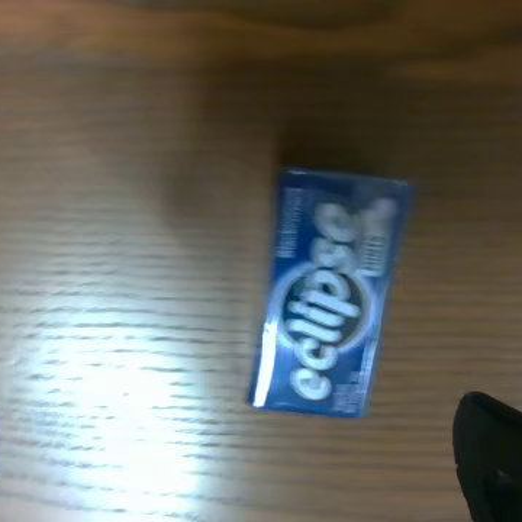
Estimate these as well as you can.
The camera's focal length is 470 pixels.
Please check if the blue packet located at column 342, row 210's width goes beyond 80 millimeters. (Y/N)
N
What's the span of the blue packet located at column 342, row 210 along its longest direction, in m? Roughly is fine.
0.07 meters
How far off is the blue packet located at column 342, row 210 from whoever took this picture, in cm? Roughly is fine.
13 centimeters
